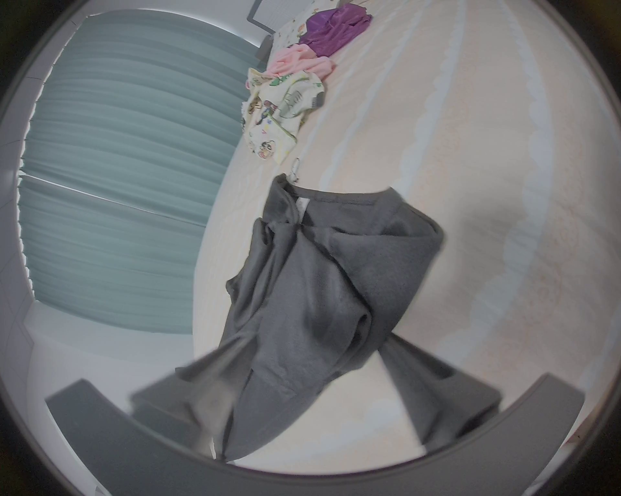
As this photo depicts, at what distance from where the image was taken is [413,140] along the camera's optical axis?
9.4 centimetres

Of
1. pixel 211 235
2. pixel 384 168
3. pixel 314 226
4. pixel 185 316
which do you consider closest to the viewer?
pixel 384 168

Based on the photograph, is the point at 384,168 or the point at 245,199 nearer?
the point at 384,168

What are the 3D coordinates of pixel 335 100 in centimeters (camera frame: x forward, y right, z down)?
(18.2, 3.3, -20.0)

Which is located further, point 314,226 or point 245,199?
point 245,199

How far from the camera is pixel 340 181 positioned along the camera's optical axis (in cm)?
14.1

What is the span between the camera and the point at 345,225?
0.425ft

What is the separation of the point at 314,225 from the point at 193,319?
1034mm

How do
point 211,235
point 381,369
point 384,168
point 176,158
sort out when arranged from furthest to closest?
point 176,158, point 211,235, point 384,168, point 381,369

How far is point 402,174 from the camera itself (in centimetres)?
9.7

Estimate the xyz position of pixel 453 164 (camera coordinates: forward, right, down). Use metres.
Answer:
(0.072, 0.081, -0.048)

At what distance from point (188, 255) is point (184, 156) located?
953 mm

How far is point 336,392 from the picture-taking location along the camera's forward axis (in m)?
0.093

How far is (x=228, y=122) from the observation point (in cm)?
113.0

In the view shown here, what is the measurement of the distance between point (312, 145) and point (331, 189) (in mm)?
93

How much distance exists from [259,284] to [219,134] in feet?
5.098

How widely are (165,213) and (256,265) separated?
161.8cm

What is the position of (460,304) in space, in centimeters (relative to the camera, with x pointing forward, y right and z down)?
(5.9, 6.9, 2.6)

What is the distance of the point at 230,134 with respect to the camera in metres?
1.189

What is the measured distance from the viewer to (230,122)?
1136 mm

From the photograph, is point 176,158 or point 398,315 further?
point 176,158

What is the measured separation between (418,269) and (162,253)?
76.96 inches

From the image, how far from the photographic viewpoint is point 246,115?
30.1 centimetres
